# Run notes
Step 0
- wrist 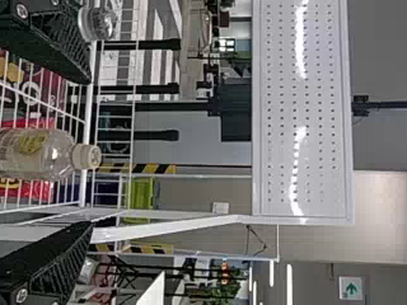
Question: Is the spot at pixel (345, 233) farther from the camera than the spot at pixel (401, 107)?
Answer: Yes.

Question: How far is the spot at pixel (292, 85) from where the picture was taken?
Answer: ~0.55 metres.

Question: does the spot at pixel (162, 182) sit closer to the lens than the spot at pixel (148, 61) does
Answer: Yes.

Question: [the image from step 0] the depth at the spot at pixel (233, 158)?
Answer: ~2.21 metres.

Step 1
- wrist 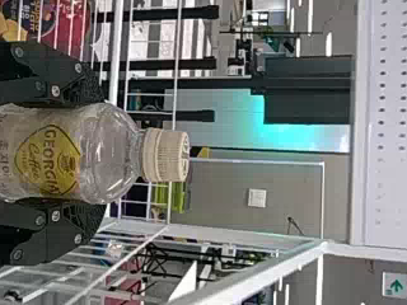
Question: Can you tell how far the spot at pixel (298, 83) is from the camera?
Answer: ~1.26 metres.

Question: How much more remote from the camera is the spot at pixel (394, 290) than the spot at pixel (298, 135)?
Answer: ~0.55 metres.

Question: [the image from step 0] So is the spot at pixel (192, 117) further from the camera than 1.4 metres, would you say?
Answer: Yes.

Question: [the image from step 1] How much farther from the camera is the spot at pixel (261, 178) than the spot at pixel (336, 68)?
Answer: ~0.70 metres.

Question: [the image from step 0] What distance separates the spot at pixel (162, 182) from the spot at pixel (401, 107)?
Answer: ~1.62 metres.

